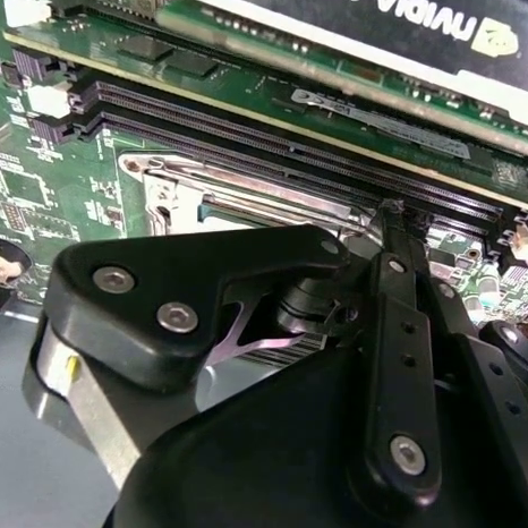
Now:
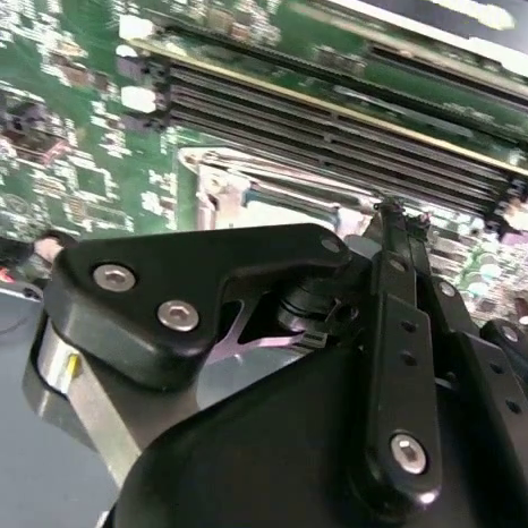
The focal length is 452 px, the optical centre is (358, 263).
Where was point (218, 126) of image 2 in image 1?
[159, 131]
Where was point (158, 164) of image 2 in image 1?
[97, 171]
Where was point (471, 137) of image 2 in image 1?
[467, 158]
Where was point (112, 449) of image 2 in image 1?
on the gripper
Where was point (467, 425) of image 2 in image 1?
on the gripper
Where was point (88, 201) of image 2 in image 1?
[26, 208]
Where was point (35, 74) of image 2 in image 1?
out of view
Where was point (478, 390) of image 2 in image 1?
on the gripper
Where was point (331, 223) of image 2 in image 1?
hidden
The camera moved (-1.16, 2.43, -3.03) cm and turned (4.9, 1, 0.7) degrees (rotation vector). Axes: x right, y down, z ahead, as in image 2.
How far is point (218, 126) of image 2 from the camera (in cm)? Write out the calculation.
In image 1: (159, 131)
Lens distortion: small
Without the rotation = (159, 131) rotated by (-4.9, -1, -0.7) degrees = (152, 174)
Shift in x = 152 - 218 = -66 px
Pixels from centre = 152 - 358 = -206 px
Depth = (focal length × move right - pixels from centre × move ahead) / shift = (452 × (-1.16) - (-206) × (-3.03)) / (-66) = (-524.32 - 624.18) / (-66) = -1148.5 / (-66) = 17.4 cm
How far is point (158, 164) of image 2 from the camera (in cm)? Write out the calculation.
In image 1: (97, 171)
Lens distortion: small
Without the rotation = (97, 171) rotated by (-4.9, -1, -0.7) degrees = (89, 213)
Shift in x = 89 - 158 = -69 px
Pixels from centre = 89 - 358 = -269 px
Depth = (focal length × move right - pixels from centre × move ahead) / shift = (452 × (-1.16) - (-269) × (-3.03)) / (-69) = (-524.32 - 815.07) / (-69) = -1339.39 / (-69) = 19.4 cm
